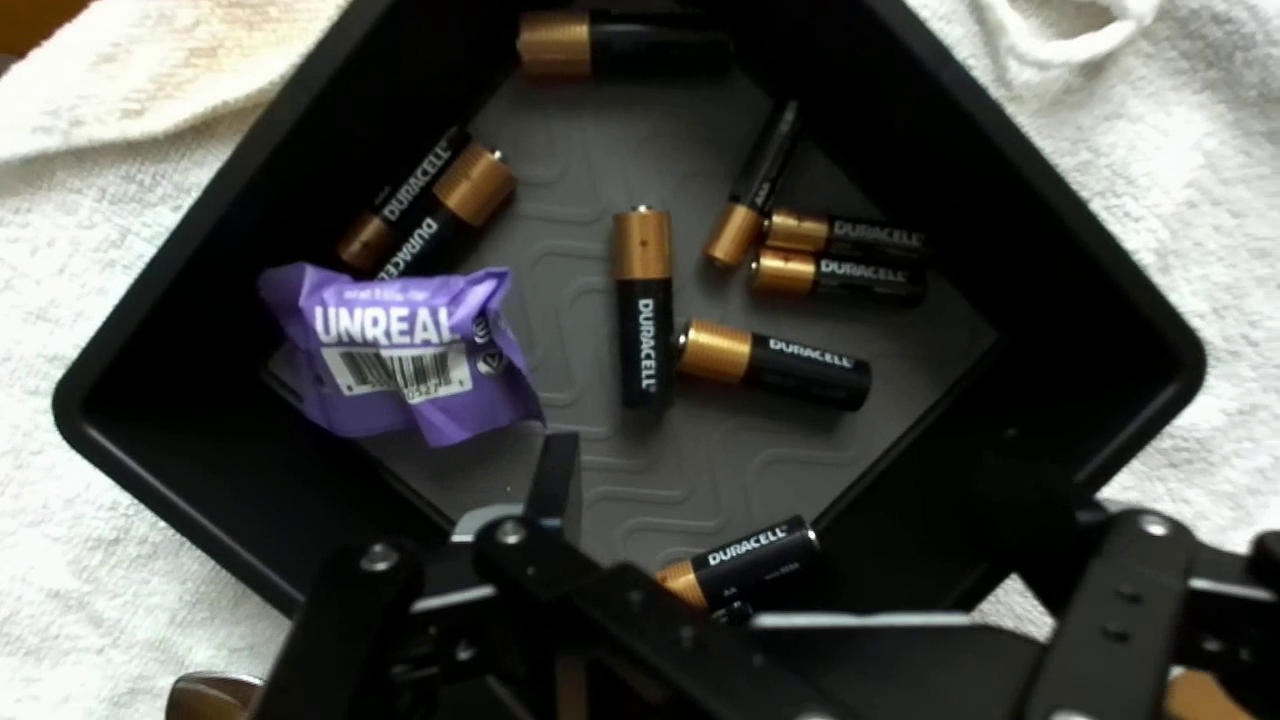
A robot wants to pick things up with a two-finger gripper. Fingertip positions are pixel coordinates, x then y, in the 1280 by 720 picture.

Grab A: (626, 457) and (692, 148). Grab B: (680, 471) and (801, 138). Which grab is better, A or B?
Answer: A

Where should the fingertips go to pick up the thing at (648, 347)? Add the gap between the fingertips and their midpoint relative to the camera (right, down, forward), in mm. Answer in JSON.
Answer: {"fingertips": [[608, 187], [857, 427]], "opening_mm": 90, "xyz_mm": [24, -13, 186]}

